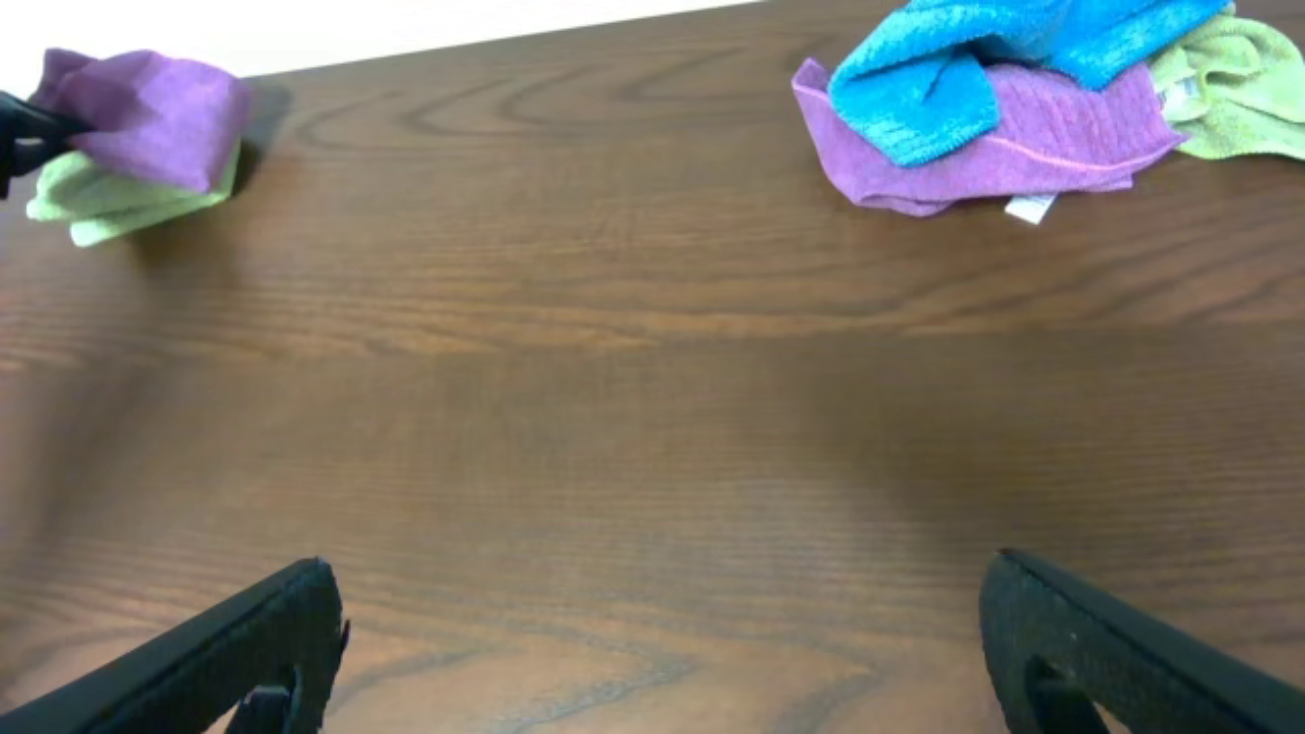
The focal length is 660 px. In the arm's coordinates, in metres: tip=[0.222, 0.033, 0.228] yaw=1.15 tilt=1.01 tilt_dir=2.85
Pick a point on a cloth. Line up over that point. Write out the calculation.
Cloth: pixel (1075, 139)
Going straight down, the gripper lands at: (758, 729)
Gap right in the picture ≈ 0.205 m
Gap up in the picture ≈ 0.287 m
Picture right, in the arm's axes = (cos(yaw), sin(yaw)) = (cos(1.15), sin(1.15)) = (0.408, 0.913)
Picture up, in the arm's axes = (-sin(yaw), cos(yaw)) = (-0.913, 0.408)
Move = gap right × picture right + gap up × picture up = 0.205 × (0.408, 0.913) + 0.287 × (-0.913, 0.408) = (-0.178, 0.304) m
New position = tip + move = (0.222, 0.033) + (-0.178, 0.304) = (0.044, 0.337) m
Distance to move = √((-0.178)² + 0.304²) = 0.352 m
Lined up already (within 0.02 m)? 0.352 ≥ 0.02, so no
